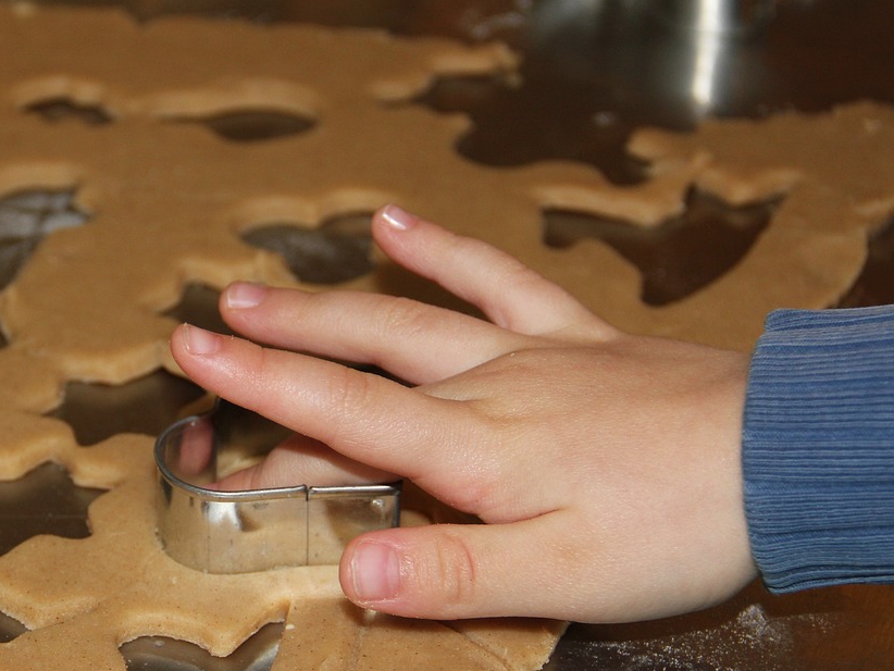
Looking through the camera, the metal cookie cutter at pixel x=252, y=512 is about 42.0 centimeters away.
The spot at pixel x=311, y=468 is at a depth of 43.1 centimeters.
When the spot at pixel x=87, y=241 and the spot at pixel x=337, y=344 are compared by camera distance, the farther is the spot at pixel x=87, y=241.
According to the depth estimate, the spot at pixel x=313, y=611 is 42.0 centimeters from the camera.
